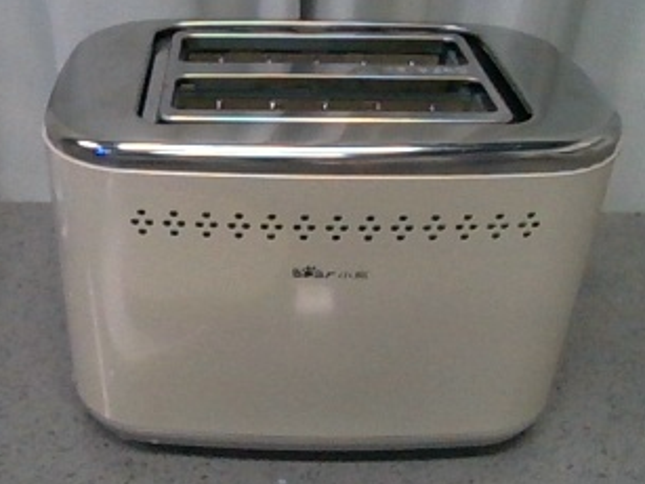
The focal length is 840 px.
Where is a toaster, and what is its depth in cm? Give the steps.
Pixel: (326, 224)
Endpoints: (57, 235), (591, 235)
Size in pixels = 591 − 57 = 534 px
Physical size ≈ 23.4 cm
Distance = focal length × physical size / size in pixels = 840 × 23.4 / 534 = 36.8 cm
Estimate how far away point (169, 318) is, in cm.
38.0
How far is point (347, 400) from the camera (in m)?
0.400
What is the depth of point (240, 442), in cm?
41.8
